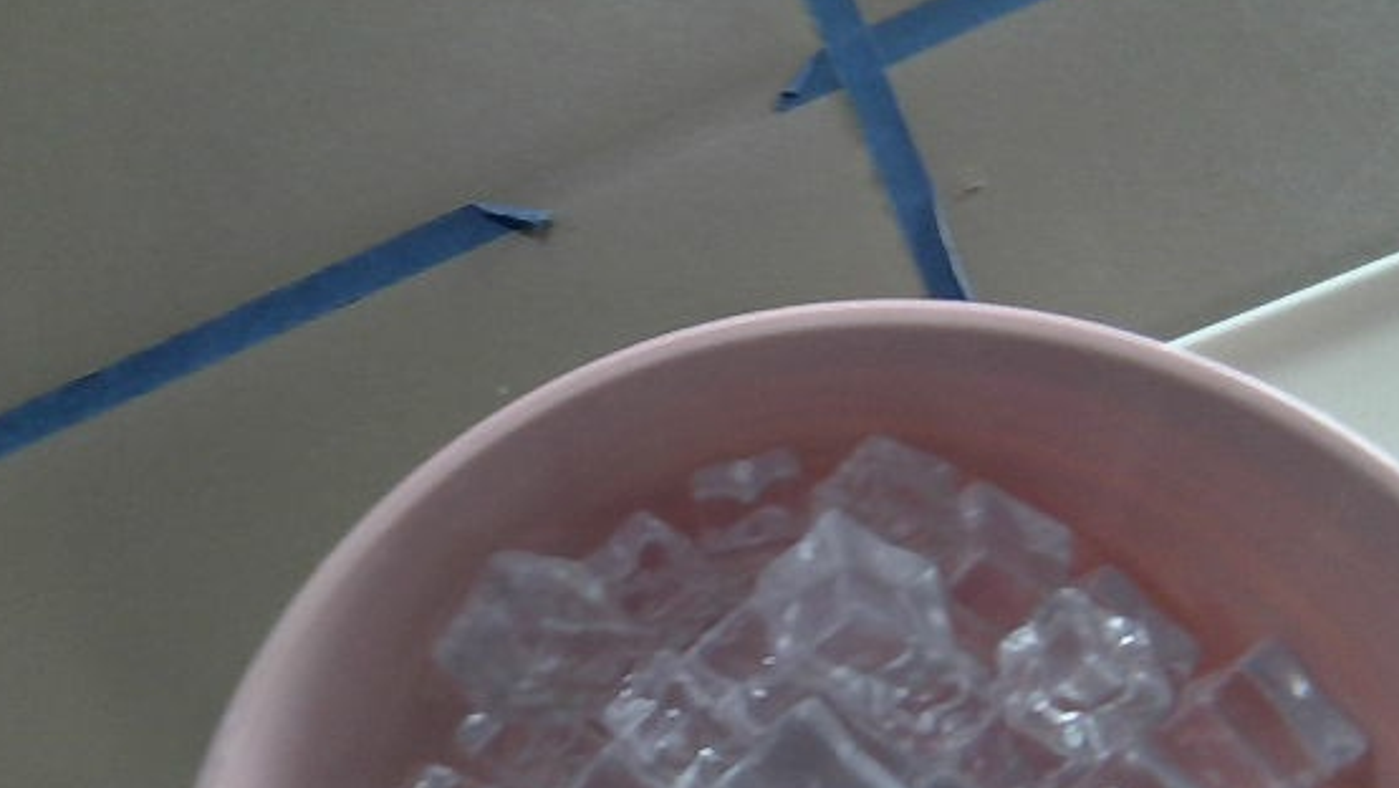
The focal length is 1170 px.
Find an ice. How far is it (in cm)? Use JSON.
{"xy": [1082, 685], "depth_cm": 18.7}
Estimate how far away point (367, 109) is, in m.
0.271
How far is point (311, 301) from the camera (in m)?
0.272
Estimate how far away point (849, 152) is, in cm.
25.5
